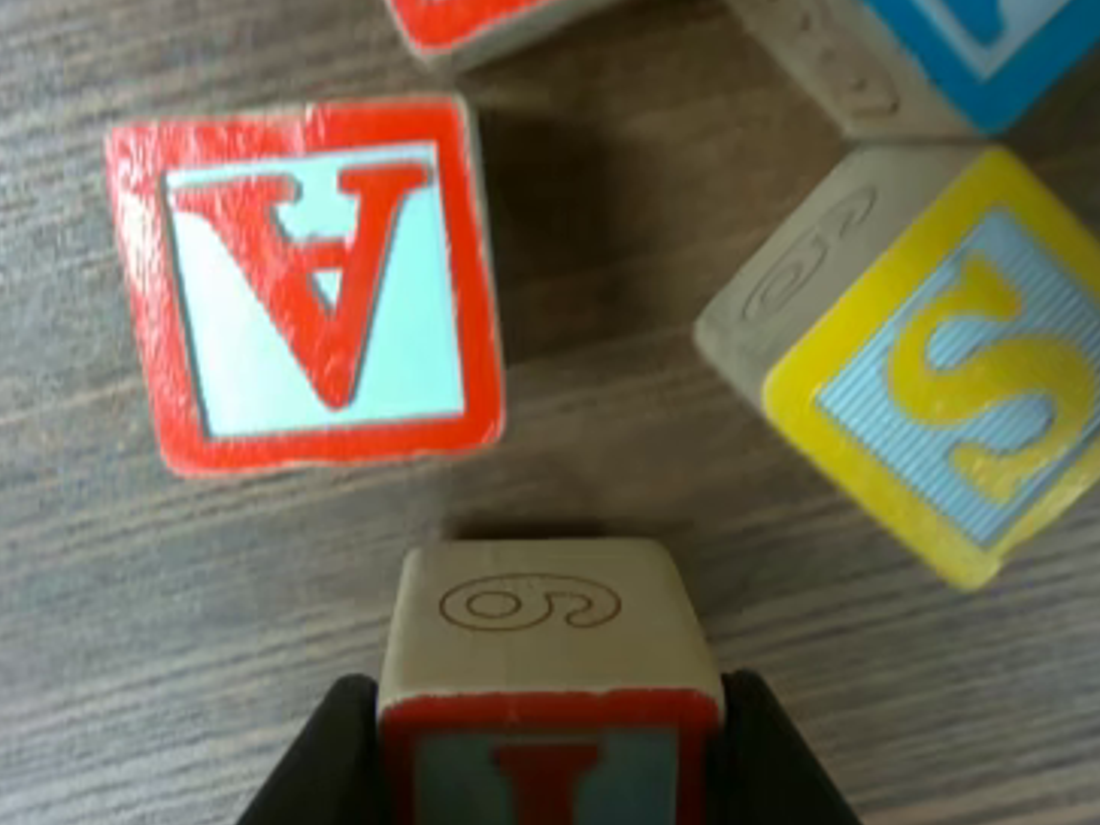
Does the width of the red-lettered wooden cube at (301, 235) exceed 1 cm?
yes
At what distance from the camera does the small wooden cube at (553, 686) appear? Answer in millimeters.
82 mm
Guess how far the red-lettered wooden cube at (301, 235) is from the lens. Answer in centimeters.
8.0 cm
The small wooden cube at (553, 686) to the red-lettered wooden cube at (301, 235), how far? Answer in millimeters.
43 mm
